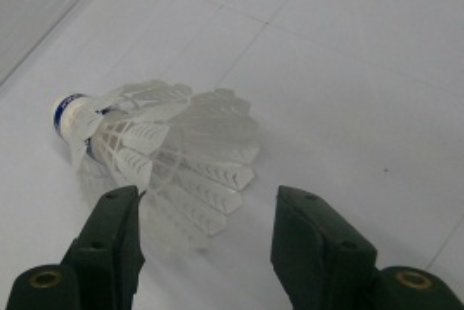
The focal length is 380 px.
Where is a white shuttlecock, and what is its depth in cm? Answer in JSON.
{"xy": [144, 155], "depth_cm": 12.8}
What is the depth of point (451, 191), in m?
0.142
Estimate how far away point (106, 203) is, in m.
0.096
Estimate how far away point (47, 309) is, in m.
0.063
